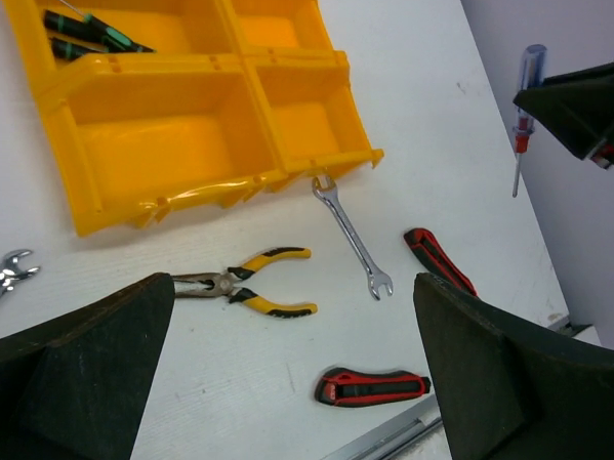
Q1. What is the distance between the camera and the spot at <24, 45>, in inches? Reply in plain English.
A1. The spot at <24, 45> has a depth from the camera of 12.9 in.

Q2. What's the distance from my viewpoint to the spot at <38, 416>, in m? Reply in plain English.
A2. The spot at <38, 416> sits 0.076 m from the camera.

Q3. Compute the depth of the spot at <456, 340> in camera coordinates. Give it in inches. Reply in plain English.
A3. The distance from the camera to the spot at <456, 340> is 4.2 in.

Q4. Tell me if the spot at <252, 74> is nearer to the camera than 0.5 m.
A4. Yep

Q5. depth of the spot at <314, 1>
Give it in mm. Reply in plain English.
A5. Along the camera's viewing axis, the spot at <314, 1> is 507 mm out.

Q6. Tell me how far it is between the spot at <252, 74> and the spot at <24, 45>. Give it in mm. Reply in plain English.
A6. A string stretched from the spot at <252, 74> to the spot at <24, 45> would measure 187 mm.

